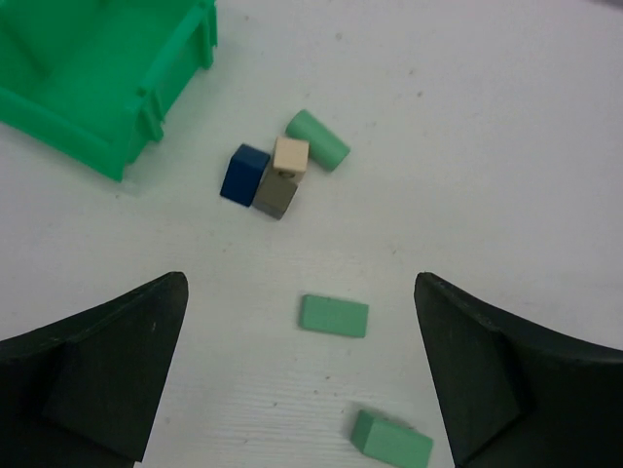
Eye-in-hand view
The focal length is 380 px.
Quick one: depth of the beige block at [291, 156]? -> around 33.3 centimeters
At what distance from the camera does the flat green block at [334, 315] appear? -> around 33.1 centimeters
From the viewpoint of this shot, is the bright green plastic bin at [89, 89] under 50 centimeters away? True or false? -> true
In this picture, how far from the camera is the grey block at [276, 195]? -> around 32.4 centimeters
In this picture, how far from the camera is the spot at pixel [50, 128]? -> around 28.0 centimeters
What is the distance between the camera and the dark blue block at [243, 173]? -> around 32.5 centimeters
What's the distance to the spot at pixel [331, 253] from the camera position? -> around 35.5 centimeters
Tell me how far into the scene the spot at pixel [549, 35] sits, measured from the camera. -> around 48.0 centimeters
